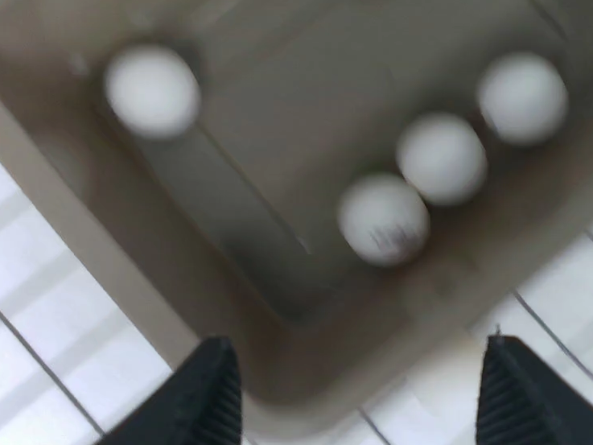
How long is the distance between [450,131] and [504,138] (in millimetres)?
28

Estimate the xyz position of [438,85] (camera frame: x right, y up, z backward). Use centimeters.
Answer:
(7.0, 6.7, -35.2)

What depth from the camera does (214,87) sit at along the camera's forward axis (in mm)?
352

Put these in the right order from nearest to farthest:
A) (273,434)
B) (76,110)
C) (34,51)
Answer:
(273,434) < (34,51) < (76,110)

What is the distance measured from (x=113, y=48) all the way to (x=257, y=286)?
126 millimetres

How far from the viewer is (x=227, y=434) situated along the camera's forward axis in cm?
10.4

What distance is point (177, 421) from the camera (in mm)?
88

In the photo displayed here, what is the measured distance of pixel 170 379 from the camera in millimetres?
100

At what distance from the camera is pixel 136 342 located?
346 mm

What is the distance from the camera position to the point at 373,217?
31.8 cm

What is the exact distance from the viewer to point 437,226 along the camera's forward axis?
1.118 feet

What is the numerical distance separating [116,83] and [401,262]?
15.0 cm

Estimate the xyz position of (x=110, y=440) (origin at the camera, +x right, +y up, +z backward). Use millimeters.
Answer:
(-21, -25, -85)

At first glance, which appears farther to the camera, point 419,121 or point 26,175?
point 419,121

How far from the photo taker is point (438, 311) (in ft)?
0.846

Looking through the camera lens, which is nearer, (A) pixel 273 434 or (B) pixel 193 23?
(A) pixel 273 434

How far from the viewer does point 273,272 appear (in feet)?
1.125

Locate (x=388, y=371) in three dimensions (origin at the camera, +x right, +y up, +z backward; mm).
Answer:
(33, -53, -258)

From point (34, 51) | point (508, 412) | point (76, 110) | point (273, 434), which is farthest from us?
point (76, 110)

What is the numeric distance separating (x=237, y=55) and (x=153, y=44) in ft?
0.131

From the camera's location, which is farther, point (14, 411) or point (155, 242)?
point (14, 411)

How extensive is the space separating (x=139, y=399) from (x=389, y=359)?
5.51 inches

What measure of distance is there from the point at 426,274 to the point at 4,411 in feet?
0.660
